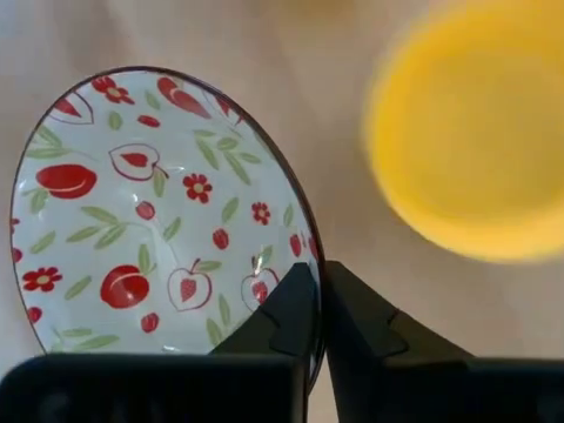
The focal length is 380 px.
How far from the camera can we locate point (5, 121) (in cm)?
29.7

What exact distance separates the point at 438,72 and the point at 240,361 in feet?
0.706

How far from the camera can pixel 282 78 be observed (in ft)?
0.787

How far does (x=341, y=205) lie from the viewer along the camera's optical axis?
23.8cm

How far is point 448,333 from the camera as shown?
218mm

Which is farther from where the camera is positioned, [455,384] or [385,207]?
[385,207]

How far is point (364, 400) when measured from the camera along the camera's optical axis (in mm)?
64

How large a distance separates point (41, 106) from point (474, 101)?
11.76 inches

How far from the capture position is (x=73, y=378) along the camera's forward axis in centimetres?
3.4

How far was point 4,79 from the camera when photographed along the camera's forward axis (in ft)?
0.971

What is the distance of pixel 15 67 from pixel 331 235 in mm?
275

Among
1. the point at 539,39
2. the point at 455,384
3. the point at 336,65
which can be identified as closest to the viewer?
the point at 455,384

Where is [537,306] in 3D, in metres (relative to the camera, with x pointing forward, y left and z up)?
(0.205, -0.140, -0.052)

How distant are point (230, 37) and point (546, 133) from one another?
19.3 cm

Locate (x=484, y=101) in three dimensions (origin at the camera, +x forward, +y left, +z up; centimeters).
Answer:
(20.7, -11.1, 6.0)

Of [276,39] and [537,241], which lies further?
[276,39]

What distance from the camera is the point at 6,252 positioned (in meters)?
0.299

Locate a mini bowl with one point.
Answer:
(156, 217)
